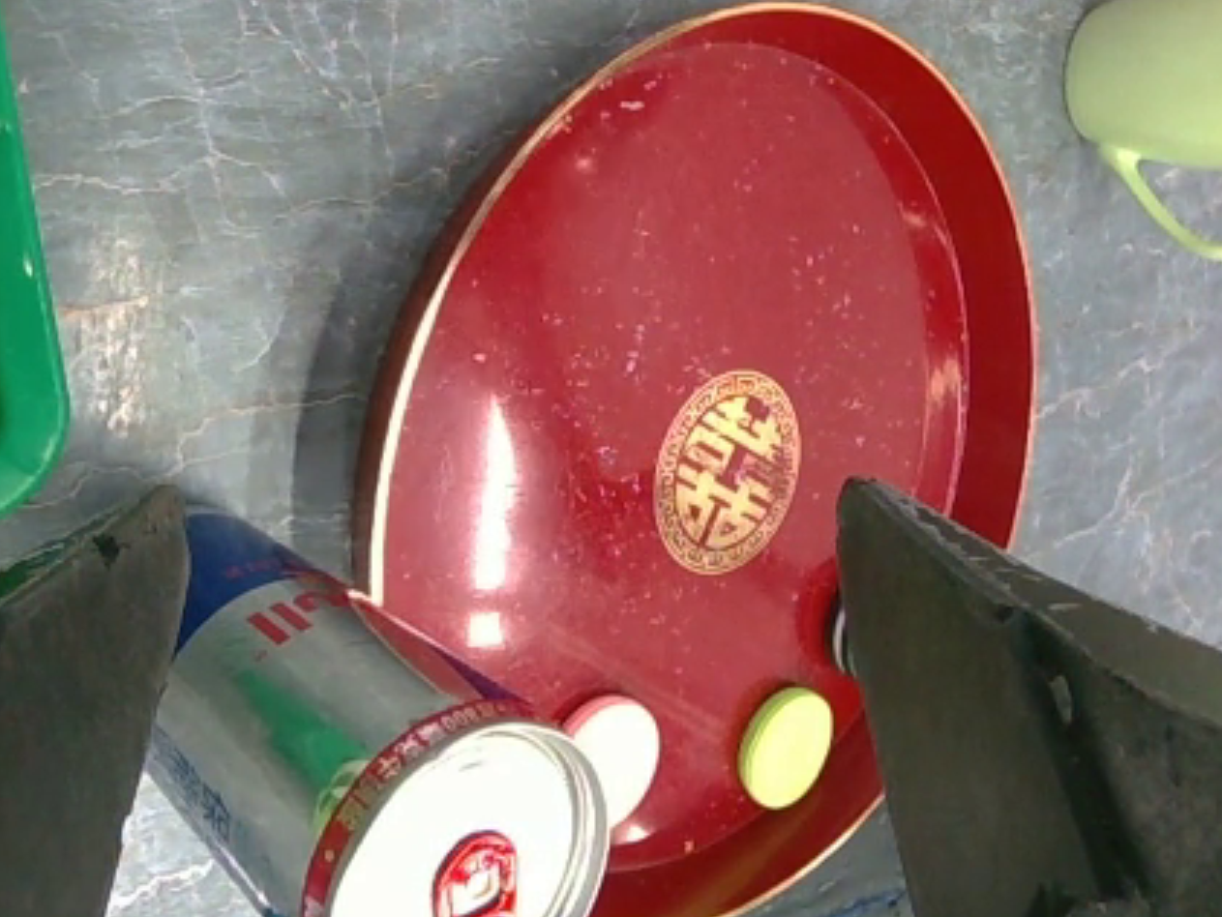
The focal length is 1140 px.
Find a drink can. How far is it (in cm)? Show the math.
Location: (410, 828)
Edge pixels: (262, 908), (434, 649)
Size in pixels = sqrt((434 - 262)**2 + (908 - 649)**2) = 311 px
Real size ~ 4.6 cm
Depth = focal length * real size / size in pixels = 1140 * 4.6 / 311 = 16.9 cm
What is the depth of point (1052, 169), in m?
0.487
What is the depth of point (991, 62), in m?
0.448
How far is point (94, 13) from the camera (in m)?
0.244
